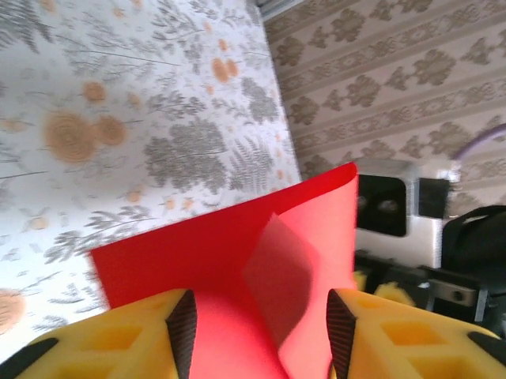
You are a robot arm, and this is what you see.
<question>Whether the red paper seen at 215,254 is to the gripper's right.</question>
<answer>No.</answer>
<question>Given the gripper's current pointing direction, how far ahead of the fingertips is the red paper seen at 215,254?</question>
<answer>7 millimeters from the fingertips.</answer>
